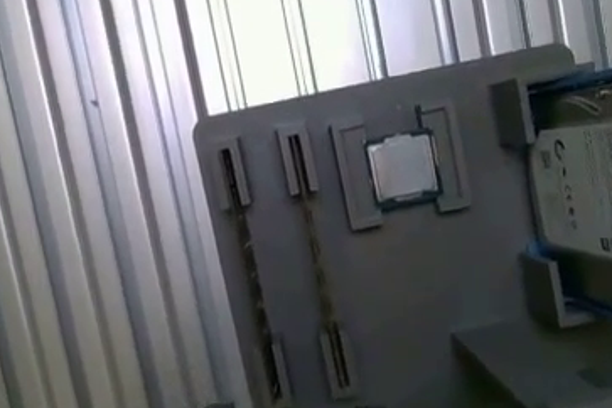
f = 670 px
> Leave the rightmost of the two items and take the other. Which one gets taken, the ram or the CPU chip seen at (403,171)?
the ram
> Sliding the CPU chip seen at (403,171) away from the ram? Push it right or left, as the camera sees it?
right
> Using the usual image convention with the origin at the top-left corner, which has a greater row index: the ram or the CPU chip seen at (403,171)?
the ram
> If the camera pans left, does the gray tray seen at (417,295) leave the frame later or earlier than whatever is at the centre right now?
earlier
